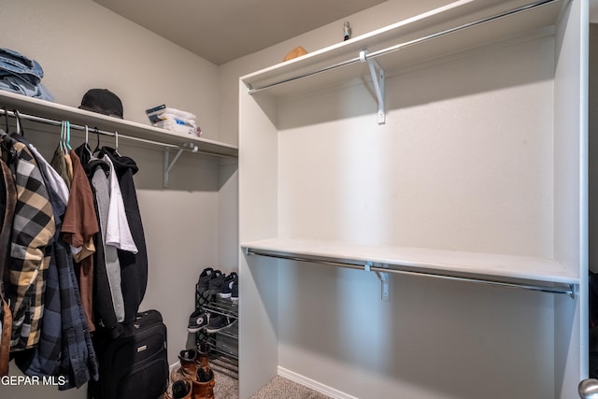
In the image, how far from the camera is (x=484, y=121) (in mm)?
1292

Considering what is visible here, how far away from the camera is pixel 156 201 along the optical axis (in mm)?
1851

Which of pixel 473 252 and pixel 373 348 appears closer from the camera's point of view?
pixel 473 252

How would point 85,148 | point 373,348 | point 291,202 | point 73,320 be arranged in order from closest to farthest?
point 73,320 < point 85,148 < point 373,348 < point 291,202

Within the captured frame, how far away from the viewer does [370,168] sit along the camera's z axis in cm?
158

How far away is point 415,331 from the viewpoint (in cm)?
146

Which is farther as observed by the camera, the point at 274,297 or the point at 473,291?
the point at 274,297

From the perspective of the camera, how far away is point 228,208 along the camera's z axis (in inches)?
86.5

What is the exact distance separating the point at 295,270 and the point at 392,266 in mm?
718

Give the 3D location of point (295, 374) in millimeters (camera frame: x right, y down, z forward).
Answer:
(-22, 1189, 1860)

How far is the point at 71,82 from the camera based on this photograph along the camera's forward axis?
1490 mm

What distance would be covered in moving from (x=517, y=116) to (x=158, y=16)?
2063mm

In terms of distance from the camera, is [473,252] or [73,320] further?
[473,252]

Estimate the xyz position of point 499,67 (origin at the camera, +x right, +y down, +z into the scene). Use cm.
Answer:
(92, -61, 126)

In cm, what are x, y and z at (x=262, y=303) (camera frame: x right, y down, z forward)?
(-24, 68, 179)

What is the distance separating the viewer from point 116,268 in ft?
3.98

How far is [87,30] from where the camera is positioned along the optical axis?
5.09ft

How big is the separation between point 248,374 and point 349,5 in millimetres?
2277

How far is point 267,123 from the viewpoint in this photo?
184 cm

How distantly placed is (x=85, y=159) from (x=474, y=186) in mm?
1838

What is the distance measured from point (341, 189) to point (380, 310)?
2.42 feet

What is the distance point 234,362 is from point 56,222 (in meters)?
1.50

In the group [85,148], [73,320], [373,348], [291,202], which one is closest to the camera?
[73,320]
